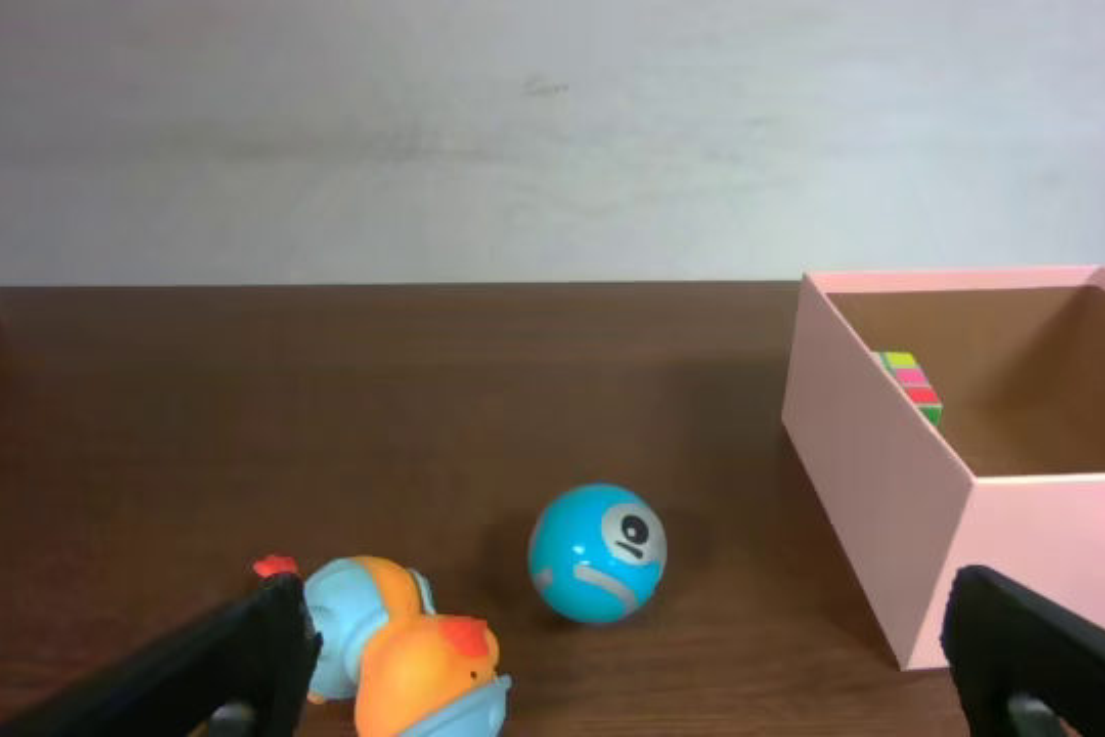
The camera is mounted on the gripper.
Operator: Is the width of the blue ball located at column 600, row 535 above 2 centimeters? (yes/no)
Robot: yes
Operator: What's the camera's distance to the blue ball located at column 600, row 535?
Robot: Roughly 262 millimeters from the viewpoint.
